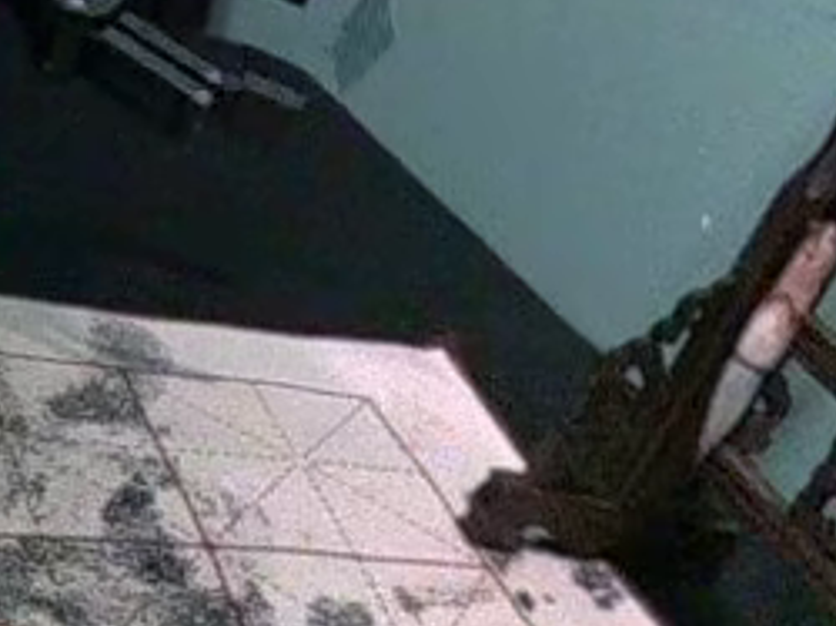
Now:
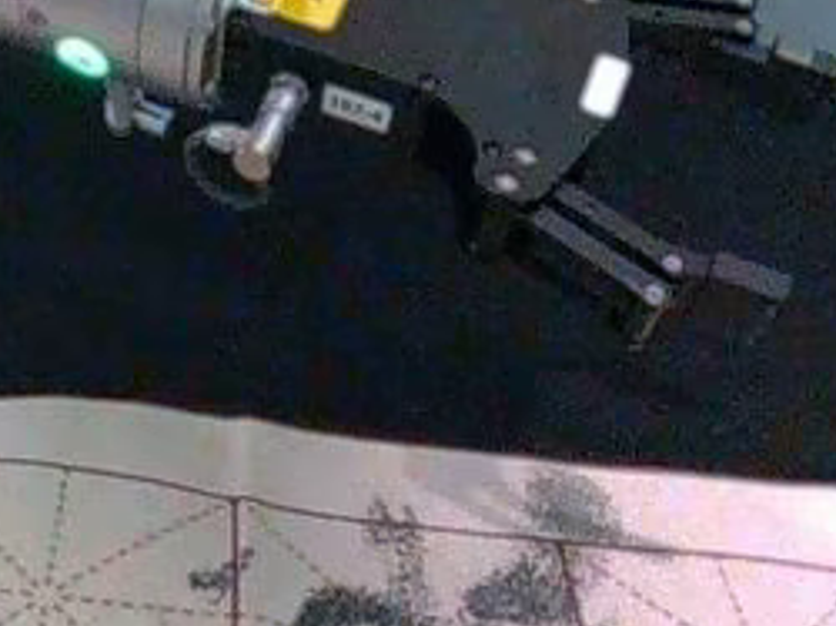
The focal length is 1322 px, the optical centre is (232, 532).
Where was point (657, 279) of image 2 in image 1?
[203, 87]
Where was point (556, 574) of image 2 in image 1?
[123, 390]
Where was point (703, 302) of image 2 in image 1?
[239, 114]
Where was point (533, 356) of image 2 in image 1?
[82, 239]
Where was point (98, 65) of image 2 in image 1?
out of view
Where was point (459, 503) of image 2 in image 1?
[34, 338]
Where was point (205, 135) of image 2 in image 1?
out of view
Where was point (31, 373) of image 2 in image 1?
out of view
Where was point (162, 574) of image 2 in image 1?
out of view
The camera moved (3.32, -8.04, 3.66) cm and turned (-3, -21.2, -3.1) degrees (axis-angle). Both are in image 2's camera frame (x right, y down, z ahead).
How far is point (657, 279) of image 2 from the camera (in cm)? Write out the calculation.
Match in image 1: (203, 87)
Lens distortion: small
Without the rotation = (203, 87) rotated by (3, 21.2, 3.1) degrees = (746, -13)
Disparity in y = -13 - 279 = -292 px
Pixels from centre = -13 - 532 = -545 px
Depth = (focal length · move down - pixels from centre · move ahead) / disparity = (1322 · (-8.04) - (-545) · 3.66) / (-292) = (-10628.88 - (-1994.7)) / (-292) = -8634.18 / (-292) = 29.6 cm
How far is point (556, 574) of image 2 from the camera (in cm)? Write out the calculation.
Match in image 1: (123, 390)
Lens distortion: small
Without the rotation = (123, 390) rotated by (3, 21.2, 3.1) degrees = (635, 319)
Disparity in y = 319 - 574 = -255 px
Pixels from centre = 319 - 532 = -213 px
Depth = (focal length · move down - pixels from centre · move ahead) / disparity = (1322 · (-8.04) - (-213) · 3.66) / (-255) = (-10628.88 - (-779.58)) / (-255) = -9849.3 / (-255) = 38.6 cm
